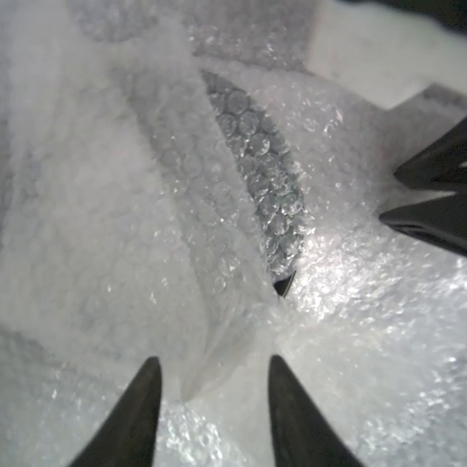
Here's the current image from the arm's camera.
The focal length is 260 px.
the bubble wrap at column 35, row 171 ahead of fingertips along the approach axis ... 7 centimeters
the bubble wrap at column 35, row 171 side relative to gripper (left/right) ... left
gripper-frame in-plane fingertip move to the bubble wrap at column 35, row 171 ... left: 9 centimeters and up: 5 centimeters
